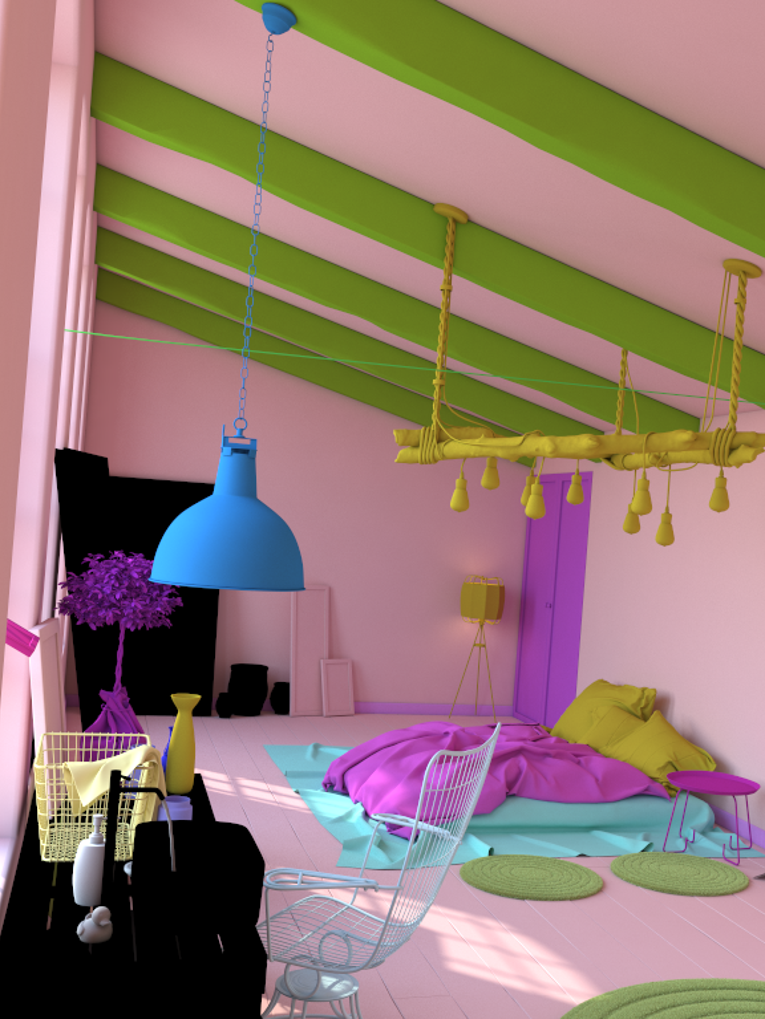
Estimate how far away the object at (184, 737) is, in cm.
469.6
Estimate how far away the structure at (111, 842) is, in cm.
328.5
